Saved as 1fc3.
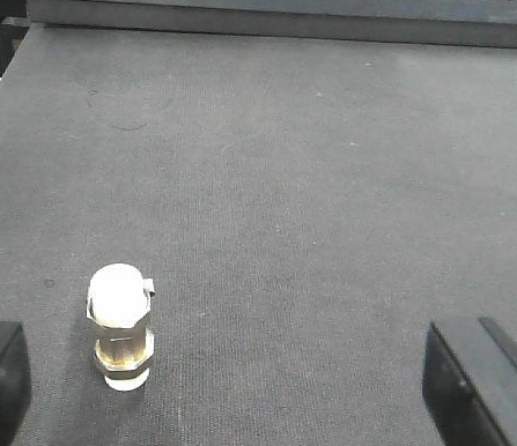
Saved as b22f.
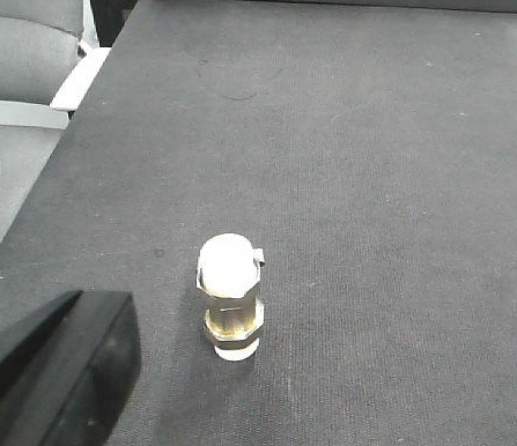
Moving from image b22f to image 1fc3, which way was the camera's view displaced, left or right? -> Right.
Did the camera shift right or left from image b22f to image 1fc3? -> Right.
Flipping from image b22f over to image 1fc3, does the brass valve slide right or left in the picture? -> Left.
